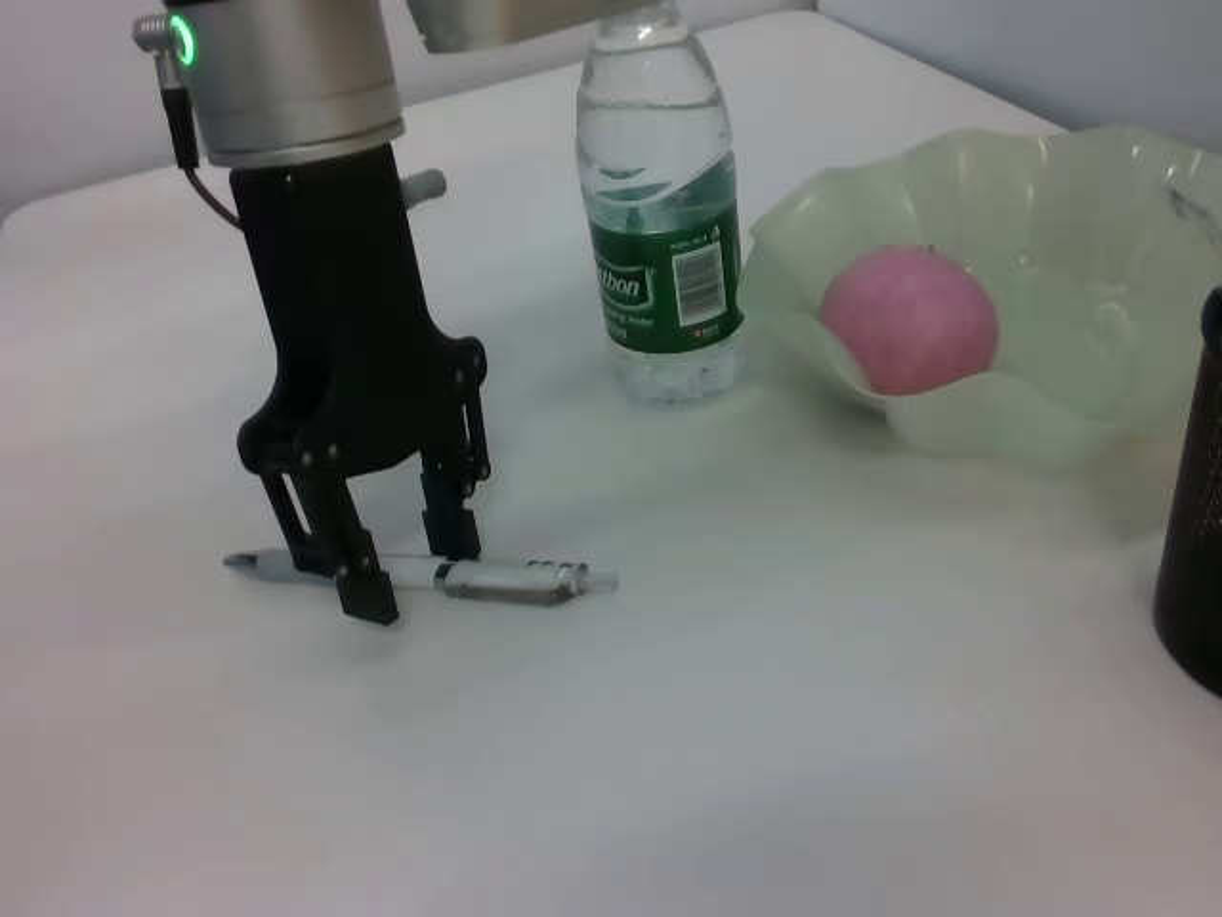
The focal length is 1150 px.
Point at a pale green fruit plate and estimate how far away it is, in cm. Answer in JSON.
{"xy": [1089, 209], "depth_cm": 50.1}
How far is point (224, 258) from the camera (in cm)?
66.3
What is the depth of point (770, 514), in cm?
42.0
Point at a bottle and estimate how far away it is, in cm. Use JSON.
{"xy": [659, 220], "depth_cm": 43.1}
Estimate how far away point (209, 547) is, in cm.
44.9
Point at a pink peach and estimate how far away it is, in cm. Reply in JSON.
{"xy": [913, 321], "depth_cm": 42.0}
